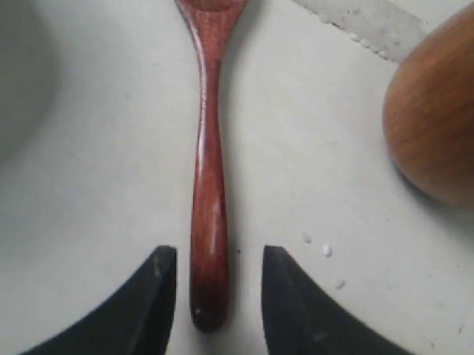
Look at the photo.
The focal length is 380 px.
Prompt: how much to move the arm left or right and up or down so it lines up with the spoon at pixel 210,19
Roughly is fine.
Response: left 0 centimeters, then up 8 centimeters

Prompt: what's the forward distance to the spoon at pixel 210,19 from the fingertips along the tool axis
Roughly is fine.
Response: approx. 8 centimeters

